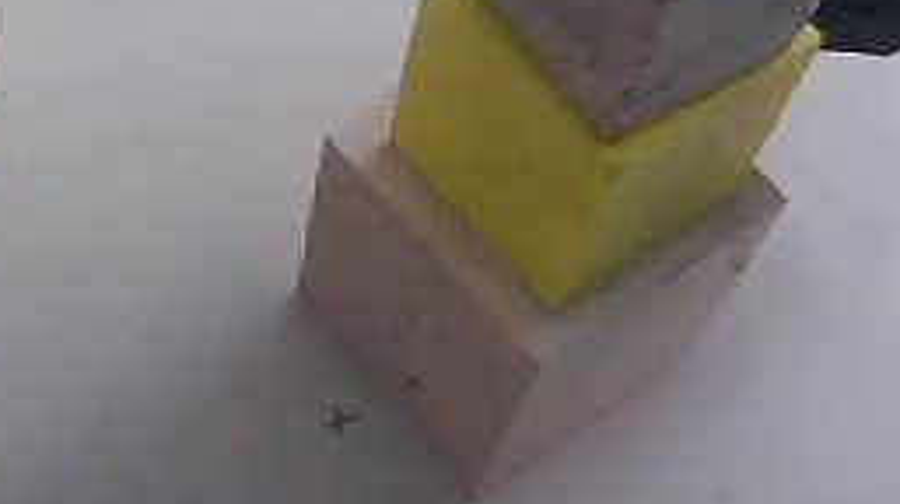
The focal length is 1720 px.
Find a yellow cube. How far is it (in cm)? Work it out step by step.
Position in the image: (569, 201)
Edges: (398, 113), (742, 180)
Size in the image = sqrt((742 - 398)^2 + (180 - 113)^2) = 350 px
Real size: about 7.9 cm
Depth = focal length * real size / size in the image = 1720 * 7.9 / 350 = 38.8 cm
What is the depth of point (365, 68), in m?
0.53
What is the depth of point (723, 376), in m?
0.48
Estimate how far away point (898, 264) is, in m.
0.50
